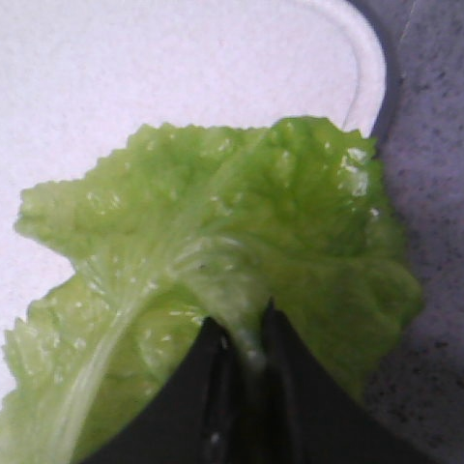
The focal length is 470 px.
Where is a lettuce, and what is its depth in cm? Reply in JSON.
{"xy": [196, 222], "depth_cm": 12.6}
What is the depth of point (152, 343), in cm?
11.6
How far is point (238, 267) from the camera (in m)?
0.116
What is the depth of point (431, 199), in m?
0.180
